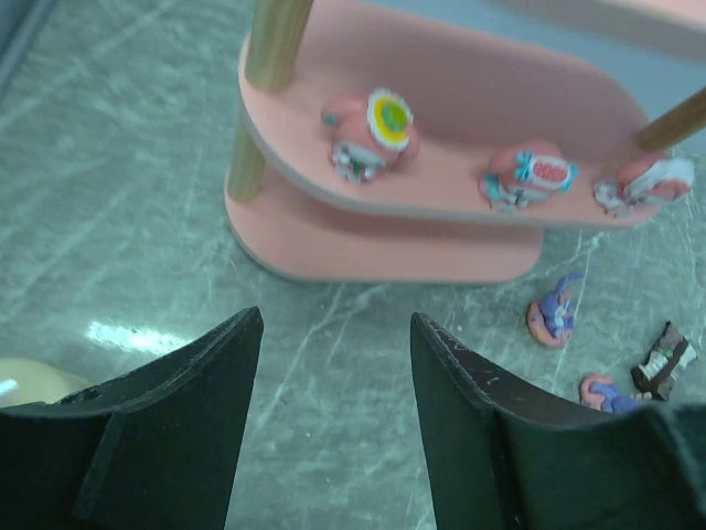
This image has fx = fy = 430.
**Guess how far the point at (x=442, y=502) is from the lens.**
Looks like 4 inches.

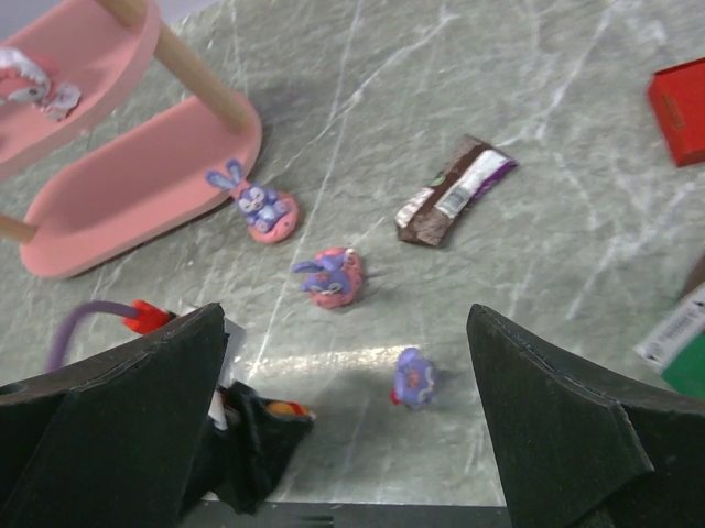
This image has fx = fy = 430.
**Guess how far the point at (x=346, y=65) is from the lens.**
Looks like 21 inches.

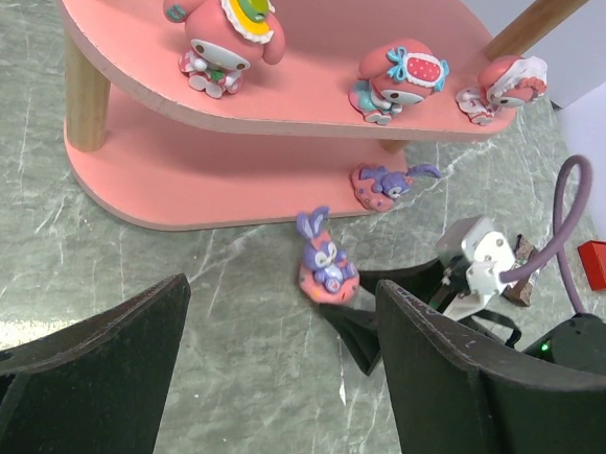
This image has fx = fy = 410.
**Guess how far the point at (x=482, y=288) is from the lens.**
Looks like 11 inches.

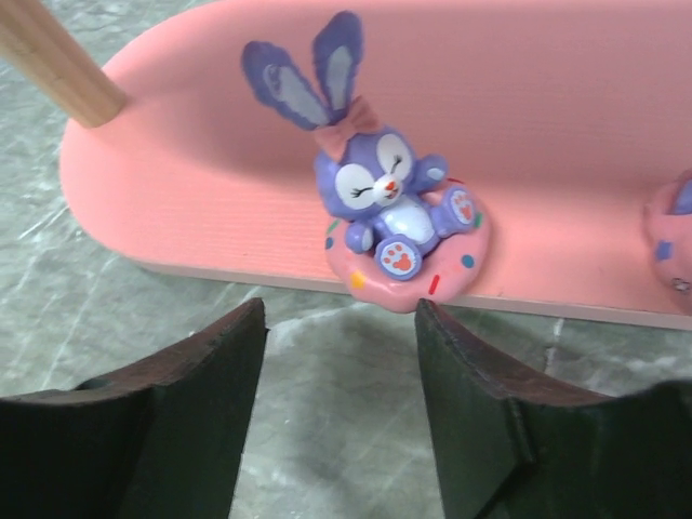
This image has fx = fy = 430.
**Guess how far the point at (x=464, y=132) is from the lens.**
Looks like 8 inches.

